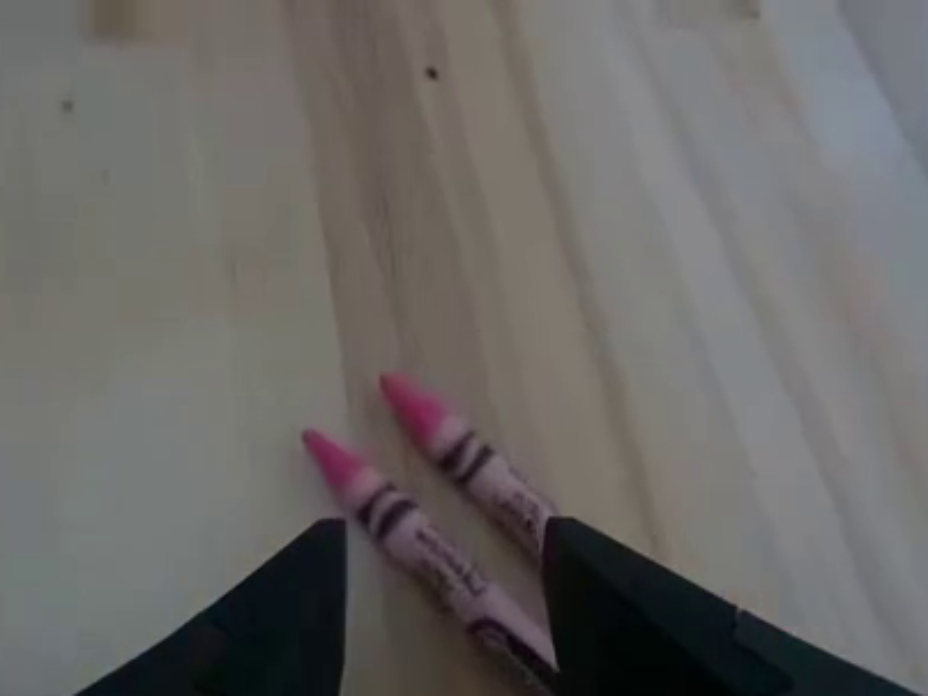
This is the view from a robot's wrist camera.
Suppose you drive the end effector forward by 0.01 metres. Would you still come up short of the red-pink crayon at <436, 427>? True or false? True
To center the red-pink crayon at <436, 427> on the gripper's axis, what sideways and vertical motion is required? Left: 0.001 metres, up: 0.008 metres
